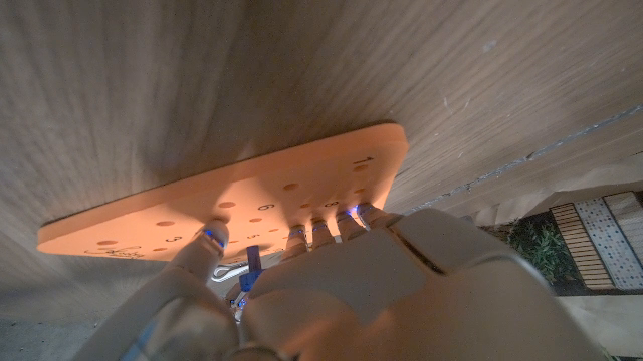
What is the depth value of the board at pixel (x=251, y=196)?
99 millimeters
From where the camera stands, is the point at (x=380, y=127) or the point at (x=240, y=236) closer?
the point at (x=380, y=127)
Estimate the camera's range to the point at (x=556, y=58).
85 millimeters
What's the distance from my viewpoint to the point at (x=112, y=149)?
79 millimeters
